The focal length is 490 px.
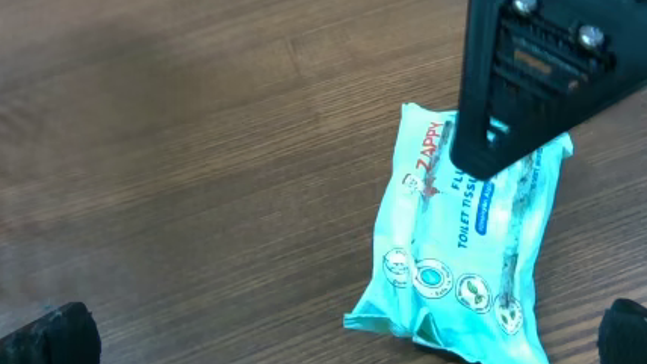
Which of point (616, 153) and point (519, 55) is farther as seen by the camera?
point (616, 153)

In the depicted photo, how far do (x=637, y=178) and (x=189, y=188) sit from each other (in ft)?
0.728

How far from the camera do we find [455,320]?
0.587 feet

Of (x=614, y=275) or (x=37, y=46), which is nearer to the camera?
(x=614, y=275)

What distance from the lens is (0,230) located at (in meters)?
0.265

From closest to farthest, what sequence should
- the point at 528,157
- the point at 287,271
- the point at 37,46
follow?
1. the point at 528,157
2. the point at 287,271
3. the point at 37,46

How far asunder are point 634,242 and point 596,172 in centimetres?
3.9

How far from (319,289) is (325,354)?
0.028 meters

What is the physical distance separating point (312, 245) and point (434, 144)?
0.239 ft

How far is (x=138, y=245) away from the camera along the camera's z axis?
24.5 centimetres

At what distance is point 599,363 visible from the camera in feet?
0.588

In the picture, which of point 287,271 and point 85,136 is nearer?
point 287,271

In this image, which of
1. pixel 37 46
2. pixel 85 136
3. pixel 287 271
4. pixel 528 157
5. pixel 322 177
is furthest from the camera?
pixel 37 46

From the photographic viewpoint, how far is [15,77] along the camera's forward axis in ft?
1.147

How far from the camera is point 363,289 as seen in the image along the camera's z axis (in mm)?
212

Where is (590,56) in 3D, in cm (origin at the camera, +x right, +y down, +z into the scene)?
(7.6, -3.6, 13.3)

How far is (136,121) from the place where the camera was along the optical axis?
302 mm

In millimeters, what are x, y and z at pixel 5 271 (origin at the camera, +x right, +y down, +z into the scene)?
(-154, 43, 249)

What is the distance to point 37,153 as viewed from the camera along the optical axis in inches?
11.74

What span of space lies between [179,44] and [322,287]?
0.217 metres

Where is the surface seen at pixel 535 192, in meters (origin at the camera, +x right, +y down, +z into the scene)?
(0.083, 0.004, 0.187)

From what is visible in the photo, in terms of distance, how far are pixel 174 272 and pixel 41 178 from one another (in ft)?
0.369

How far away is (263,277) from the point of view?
224 millimetres
